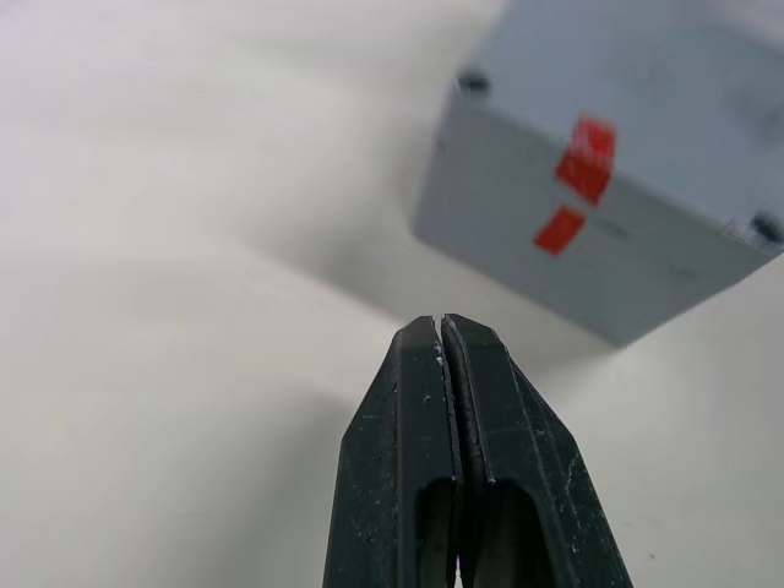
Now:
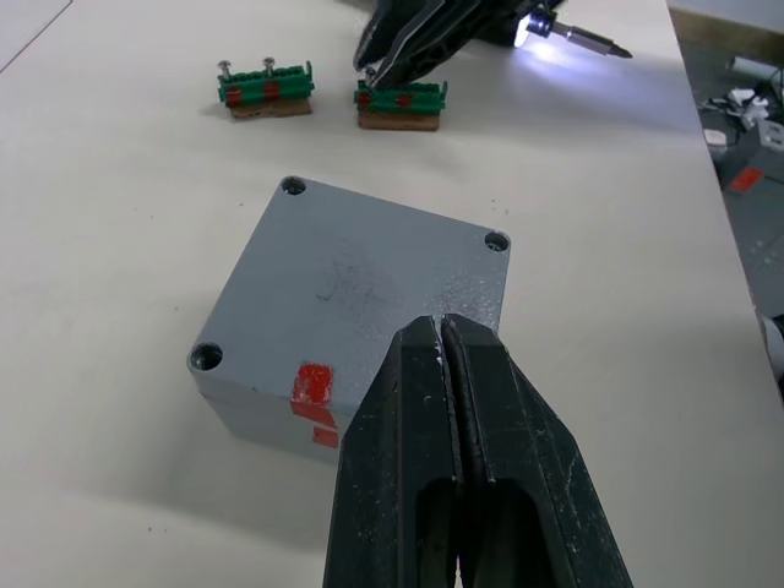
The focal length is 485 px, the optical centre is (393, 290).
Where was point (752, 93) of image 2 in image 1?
out of view
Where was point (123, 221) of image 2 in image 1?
[310, 17]
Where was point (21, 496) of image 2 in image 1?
[191, 239]
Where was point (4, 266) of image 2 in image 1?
[191, 32]
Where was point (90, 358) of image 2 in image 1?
[267, 132]
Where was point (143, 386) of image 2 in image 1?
[320, 170]
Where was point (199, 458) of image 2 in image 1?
[371, 249]
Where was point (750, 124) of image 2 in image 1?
out of view
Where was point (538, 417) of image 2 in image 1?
on the gripper
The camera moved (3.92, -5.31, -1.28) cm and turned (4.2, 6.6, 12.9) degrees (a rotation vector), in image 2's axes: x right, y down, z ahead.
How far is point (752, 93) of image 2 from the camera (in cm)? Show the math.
Same point in image 1: out of view, so can't triangulate
Estimated depth: about 140.4 cm
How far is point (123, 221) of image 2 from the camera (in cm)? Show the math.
Same point in image 1: (310, 17)
Lens distortion: small
Without the rotation = (310, 17) rotated by (-4.2, -6.6, -12.9) degrees = (200, 85)
Parallax in y = 85 - 221 = -136 px
Pixels from centre = 85 - 290 = -205 px
Depth = (focal length * move down - pixels from centre * move ahead) / parallax = (485 * (-5.31) - (-205) * (-1.28)) / (-136) = (-2575.35 - 262.4) / (-136) = -2837.75 / (-136) = 20.9 cm
